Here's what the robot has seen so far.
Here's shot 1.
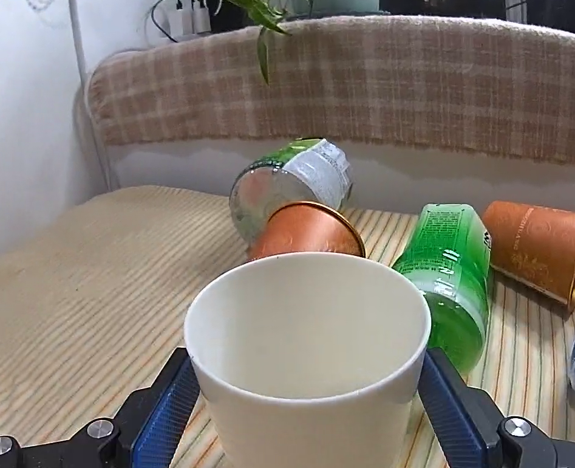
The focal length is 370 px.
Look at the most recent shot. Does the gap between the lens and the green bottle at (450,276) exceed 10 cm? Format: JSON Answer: {"answer": true}
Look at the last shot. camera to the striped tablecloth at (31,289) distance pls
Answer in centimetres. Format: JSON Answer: {"answer_cm": 31.1}
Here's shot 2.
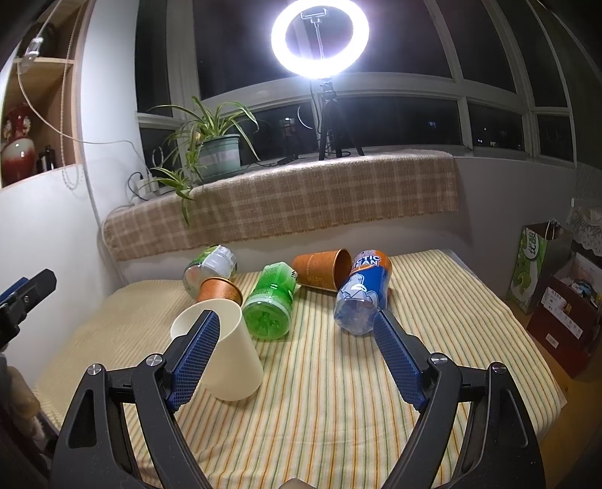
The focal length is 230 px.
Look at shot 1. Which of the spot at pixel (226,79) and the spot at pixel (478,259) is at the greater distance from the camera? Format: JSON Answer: {"answer": "spot at pixel (226,79)"}
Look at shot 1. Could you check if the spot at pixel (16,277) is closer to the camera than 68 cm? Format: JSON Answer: {"answer": true}
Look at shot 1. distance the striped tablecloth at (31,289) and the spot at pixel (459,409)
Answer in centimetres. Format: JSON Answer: {"answer_cm": 38.2}
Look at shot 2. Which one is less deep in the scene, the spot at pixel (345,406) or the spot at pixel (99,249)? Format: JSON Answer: {"answer": "spot at pixel (345,406)"}
